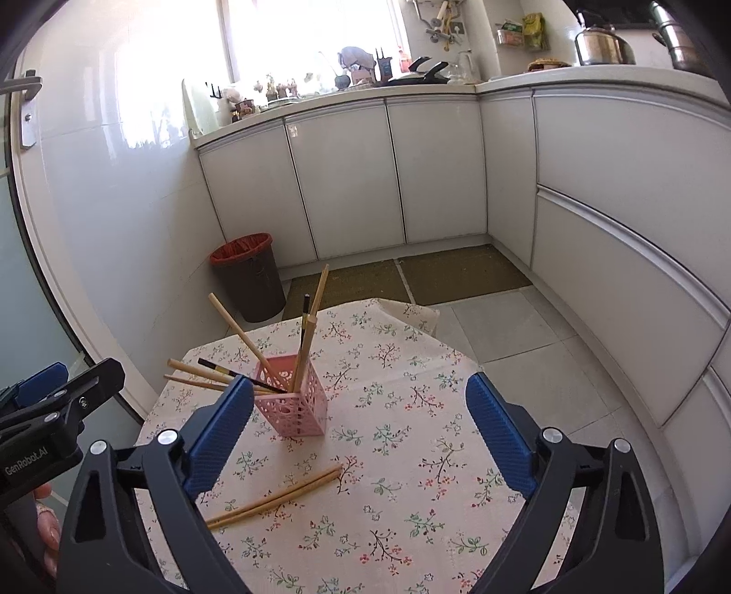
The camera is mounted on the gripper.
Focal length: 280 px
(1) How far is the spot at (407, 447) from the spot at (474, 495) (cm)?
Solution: Roughly 10.9 centimeters in a straight line.
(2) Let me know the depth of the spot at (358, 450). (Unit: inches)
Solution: The spot at (358, 450) sits about 13.0 inches away.
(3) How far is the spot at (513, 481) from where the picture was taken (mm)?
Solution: I'd estimate 66 millimeters.
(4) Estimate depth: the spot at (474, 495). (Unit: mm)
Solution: Approximately 245 millimeters.
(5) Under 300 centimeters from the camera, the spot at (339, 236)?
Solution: Yes
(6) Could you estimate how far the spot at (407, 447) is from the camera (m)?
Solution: Around 0.321 meters.
